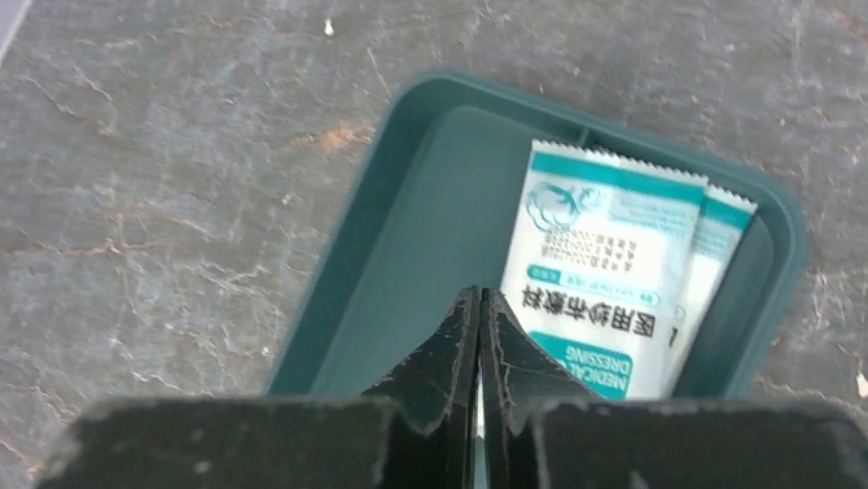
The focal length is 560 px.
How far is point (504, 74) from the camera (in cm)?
23.7
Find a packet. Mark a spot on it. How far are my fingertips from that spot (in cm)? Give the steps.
Where the fingertips would meet: at (479, 298), depth ~ 15.0 cm
Packet: at (608, 206), depth ~ 19.0 cm
Forward = object depth - fingertip depth = 19.0 - 15.0 = 4.0 cm
Right of the fingertips ~ 4.3 cm
Down from the fingertips ~ -2.6 cm
Total distance = sqrt(forward**2 + right**2 + down**2) = sqrt(4.0**2 + 4.3**2 + (-2.6)**2) = 6.4 cm
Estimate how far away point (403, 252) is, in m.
0.242
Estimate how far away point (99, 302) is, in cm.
30.1
